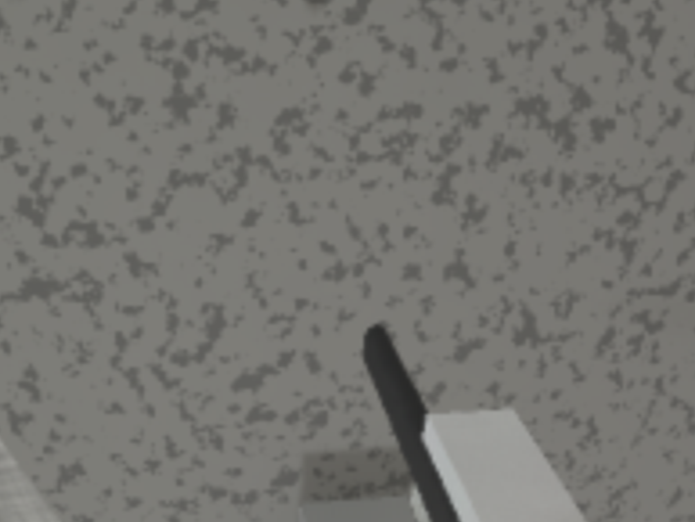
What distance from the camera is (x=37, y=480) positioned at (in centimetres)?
27.2

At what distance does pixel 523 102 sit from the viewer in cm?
24.3

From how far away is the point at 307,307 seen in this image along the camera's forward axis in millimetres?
259

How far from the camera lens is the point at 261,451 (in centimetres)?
27.9

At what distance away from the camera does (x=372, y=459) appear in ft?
0.943
